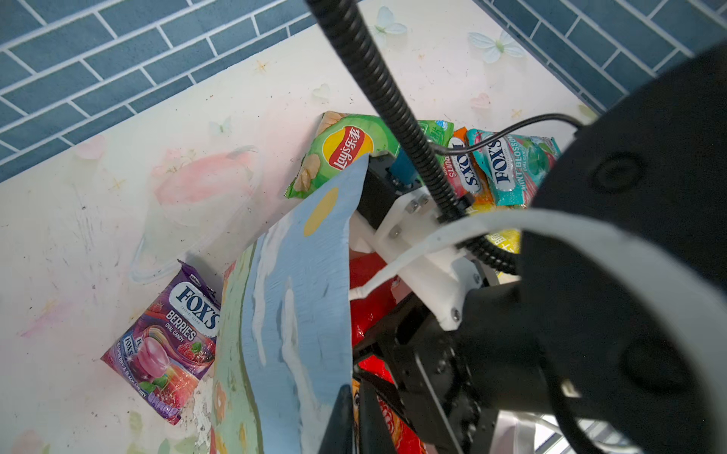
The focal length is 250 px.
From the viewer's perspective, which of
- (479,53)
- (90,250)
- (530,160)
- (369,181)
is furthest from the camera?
(479,53)

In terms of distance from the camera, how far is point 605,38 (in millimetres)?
445

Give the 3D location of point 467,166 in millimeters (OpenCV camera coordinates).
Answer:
(167, -107, 377)

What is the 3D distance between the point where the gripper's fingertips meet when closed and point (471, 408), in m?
0.065

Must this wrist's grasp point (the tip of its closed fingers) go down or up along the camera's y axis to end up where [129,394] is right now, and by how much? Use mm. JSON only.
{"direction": "down", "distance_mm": 140}

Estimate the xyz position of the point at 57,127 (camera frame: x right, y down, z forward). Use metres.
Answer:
(-0.514, -0.190, 0.439)

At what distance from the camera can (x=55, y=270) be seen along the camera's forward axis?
389 millimetres

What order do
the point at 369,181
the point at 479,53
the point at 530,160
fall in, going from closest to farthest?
the point at 369,181, the point at 530,160, the point at 479,53

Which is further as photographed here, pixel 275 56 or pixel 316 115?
pixel 275 56

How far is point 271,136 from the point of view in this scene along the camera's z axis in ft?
1.482

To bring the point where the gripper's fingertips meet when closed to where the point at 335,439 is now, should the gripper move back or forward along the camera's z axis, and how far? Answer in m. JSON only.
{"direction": "back", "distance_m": 0.028}

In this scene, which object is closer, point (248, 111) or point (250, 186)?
point (250, 186)

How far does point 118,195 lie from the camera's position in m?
0.424

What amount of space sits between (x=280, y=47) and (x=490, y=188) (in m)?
0.475

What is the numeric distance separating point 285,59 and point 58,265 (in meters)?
0.499

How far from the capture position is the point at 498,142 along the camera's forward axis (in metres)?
0.378

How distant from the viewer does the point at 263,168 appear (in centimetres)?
43.4

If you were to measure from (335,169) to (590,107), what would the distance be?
0.530 meters

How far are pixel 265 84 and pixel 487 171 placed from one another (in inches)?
16.70

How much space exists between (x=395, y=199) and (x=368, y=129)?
271 millimetres

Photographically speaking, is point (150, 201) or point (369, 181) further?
point (150, 201)

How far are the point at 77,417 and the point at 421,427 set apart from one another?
0.476m

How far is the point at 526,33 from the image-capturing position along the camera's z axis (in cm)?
54.1

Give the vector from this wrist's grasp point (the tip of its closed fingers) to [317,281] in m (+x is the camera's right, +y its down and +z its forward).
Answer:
(-0.018, -0.034, 0.024)

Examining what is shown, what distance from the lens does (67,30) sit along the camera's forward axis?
1.197 feet

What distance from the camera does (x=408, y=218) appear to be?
13.7cm

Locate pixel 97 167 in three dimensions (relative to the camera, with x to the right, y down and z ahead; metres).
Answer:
(-0.445, -0.124, 0.439)
